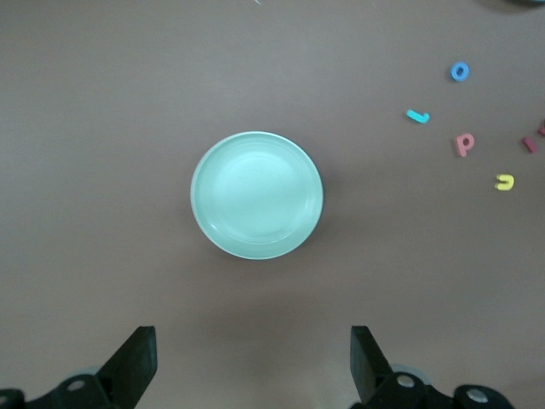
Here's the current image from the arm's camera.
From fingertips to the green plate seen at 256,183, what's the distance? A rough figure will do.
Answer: 14 inches
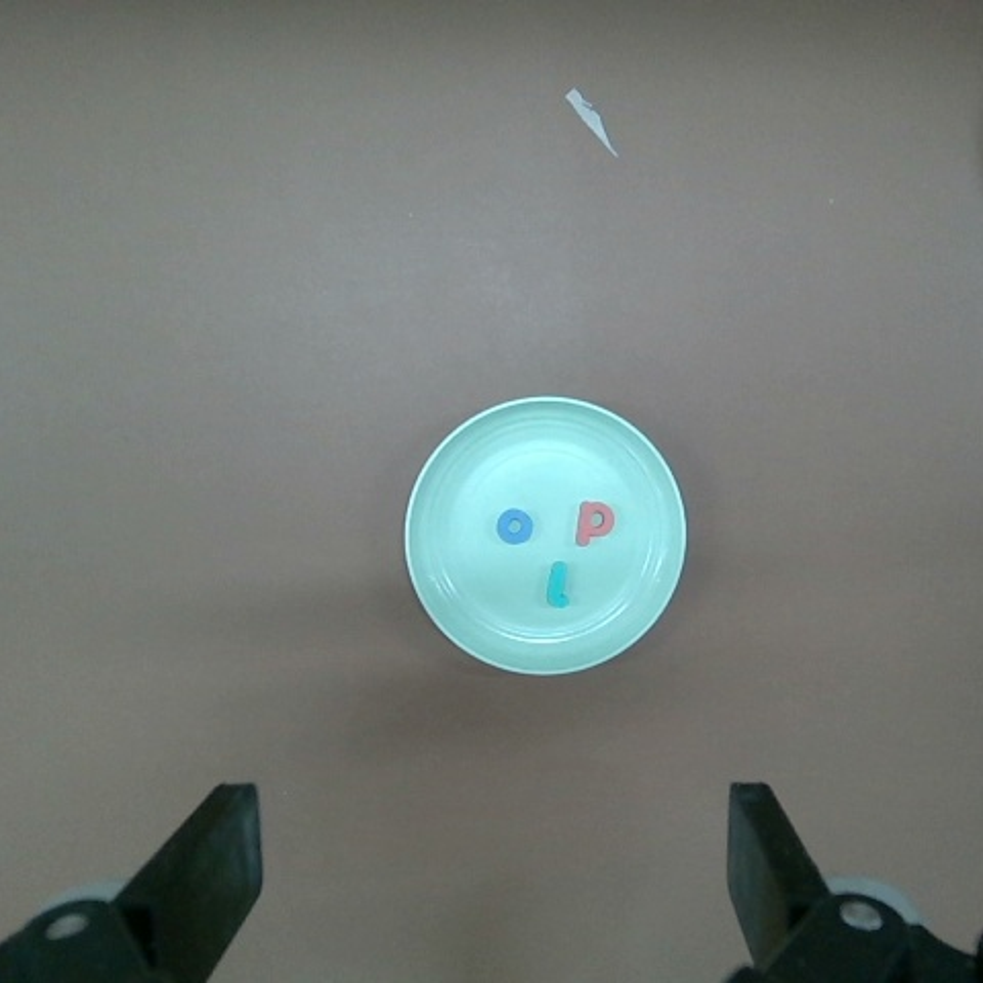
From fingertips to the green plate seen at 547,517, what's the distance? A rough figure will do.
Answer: 16 inches
